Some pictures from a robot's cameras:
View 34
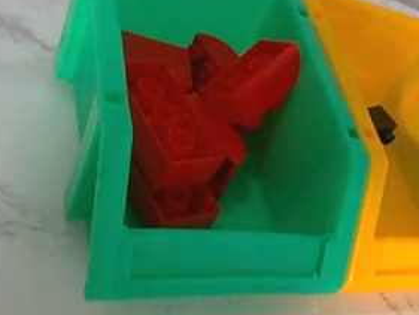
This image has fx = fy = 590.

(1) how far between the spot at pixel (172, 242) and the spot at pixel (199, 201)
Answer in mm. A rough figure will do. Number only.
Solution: 49
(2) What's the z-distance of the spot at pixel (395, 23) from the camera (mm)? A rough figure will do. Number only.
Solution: 376
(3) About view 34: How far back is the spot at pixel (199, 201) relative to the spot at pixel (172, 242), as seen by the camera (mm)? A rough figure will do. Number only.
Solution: 46
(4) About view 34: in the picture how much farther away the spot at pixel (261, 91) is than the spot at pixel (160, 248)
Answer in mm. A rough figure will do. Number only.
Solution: 65
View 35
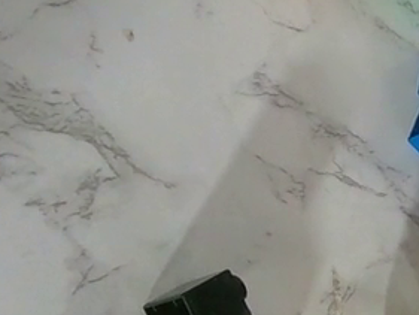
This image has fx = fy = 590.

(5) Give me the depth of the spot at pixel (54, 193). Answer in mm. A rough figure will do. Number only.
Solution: 201
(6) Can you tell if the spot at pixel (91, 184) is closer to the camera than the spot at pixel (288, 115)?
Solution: Yes
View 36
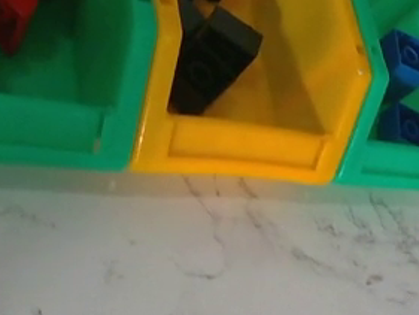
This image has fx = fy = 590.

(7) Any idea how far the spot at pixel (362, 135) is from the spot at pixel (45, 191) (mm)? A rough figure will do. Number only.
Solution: 168
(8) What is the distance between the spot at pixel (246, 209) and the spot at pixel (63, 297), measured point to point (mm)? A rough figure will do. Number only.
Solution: 114
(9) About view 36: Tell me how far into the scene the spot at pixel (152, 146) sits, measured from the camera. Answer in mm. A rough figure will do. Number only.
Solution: 275
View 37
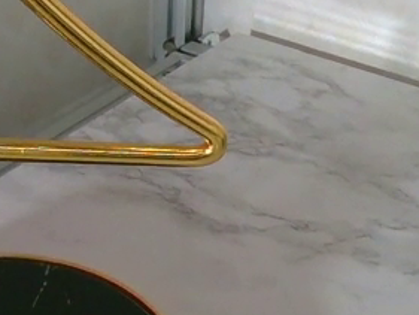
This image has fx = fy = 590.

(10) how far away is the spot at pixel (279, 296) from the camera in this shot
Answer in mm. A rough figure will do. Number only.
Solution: 259
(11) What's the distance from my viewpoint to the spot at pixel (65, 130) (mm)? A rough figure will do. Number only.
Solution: 395
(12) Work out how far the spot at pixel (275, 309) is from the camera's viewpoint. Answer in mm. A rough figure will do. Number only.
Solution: 252
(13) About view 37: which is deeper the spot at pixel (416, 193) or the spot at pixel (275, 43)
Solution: spot at pixel (275, 43)
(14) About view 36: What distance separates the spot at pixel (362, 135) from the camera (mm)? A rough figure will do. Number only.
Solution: 322
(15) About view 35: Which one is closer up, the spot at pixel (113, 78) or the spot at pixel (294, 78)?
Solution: spot at pixel (113, 78)
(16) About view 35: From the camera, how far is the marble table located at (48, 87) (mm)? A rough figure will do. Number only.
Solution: 213
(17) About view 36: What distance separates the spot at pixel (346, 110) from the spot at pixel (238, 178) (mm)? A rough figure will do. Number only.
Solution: 74
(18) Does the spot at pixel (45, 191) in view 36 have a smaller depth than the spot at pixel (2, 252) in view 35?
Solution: No
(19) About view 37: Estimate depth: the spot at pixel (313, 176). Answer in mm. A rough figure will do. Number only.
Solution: 342
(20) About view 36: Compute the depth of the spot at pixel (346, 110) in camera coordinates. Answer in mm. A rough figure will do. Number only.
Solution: 312
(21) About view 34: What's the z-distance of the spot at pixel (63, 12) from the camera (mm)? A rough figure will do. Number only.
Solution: 374
